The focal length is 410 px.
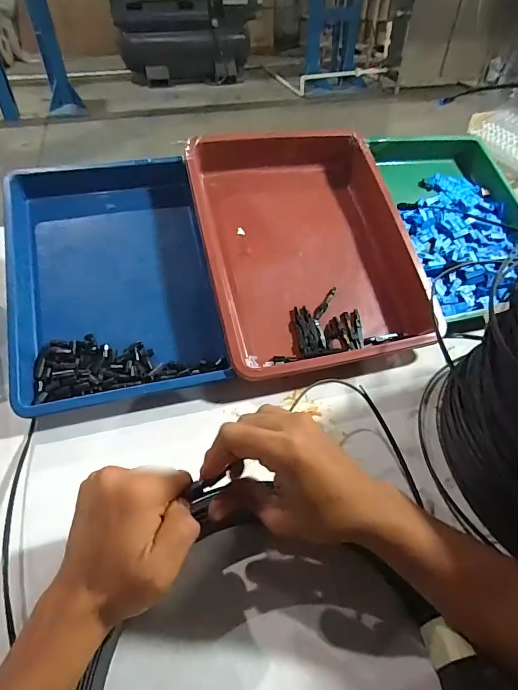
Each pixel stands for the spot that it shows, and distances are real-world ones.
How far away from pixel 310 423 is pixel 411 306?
0.313 metres

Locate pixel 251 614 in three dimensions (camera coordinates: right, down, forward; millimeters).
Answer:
(-6, 209, 314)

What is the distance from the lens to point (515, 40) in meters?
1.371

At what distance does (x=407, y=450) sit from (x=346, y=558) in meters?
0.130

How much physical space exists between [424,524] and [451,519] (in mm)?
124

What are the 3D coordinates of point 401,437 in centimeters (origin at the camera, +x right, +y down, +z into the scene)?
(14.9, 9.7, 42.3)

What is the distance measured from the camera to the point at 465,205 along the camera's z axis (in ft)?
2.063

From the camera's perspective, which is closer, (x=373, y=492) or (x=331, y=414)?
(x=373, y=492)

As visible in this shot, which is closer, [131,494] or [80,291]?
[131,494]

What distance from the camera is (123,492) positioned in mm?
264

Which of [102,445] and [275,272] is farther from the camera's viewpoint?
[275,272]

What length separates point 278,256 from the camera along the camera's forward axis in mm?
556

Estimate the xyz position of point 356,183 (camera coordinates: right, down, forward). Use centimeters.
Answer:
(14.5, -24.1, 60.5)

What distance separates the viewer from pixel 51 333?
467 mm

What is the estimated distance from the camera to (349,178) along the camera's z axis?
613 mm

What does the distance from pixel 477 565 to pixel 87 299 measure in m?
0.465

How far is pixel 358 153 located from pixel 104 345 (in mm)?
446

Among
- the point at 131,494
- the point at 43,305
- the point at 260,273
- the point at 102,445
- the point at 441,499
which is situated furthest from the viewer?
the point at 260,273

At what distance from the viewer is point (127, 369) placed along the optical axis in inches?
18.17

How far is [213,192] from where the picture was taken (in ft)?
1.859

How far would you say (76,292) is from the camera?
493 mm

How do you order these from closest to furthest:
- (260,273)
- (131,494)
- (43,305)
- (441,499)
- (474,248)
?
1. (131,494)
2. (441,499)
3. (43,305)
4. (260,273)
5. (474,248)

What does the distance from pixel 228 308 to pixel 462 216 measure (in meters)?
0.403
